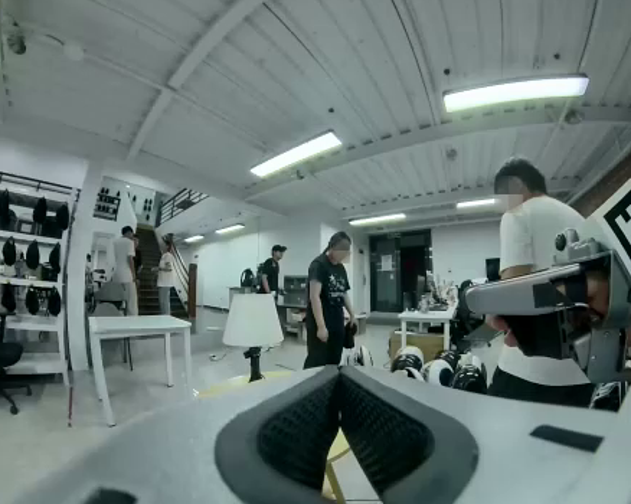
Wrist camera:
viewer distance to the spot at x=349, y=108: 2.091m
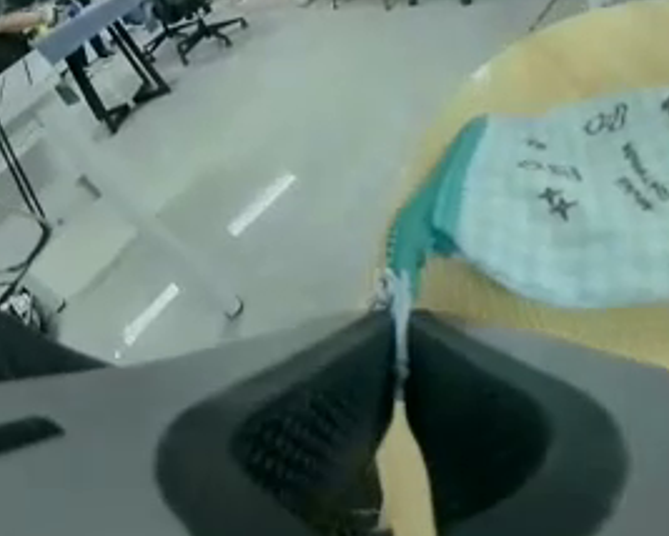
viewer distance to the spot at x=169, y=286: 1.418m
